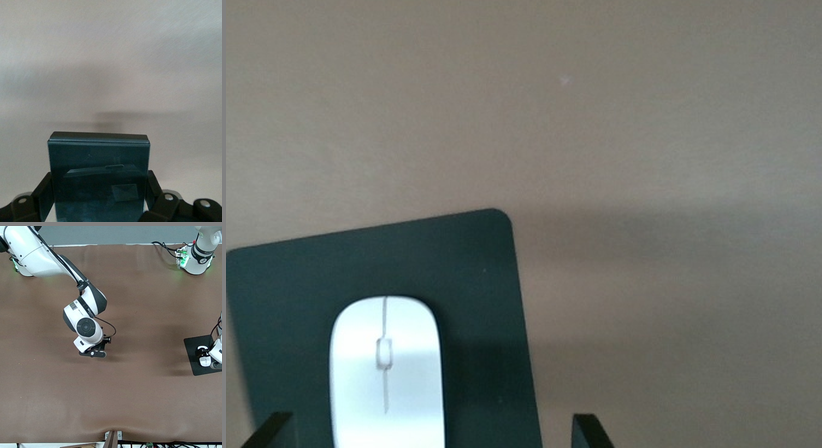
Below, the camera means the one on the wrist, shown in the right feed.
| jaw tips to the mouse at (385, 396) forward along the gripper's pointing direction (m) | 0.08 |
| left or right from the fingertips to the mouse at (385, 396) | left |
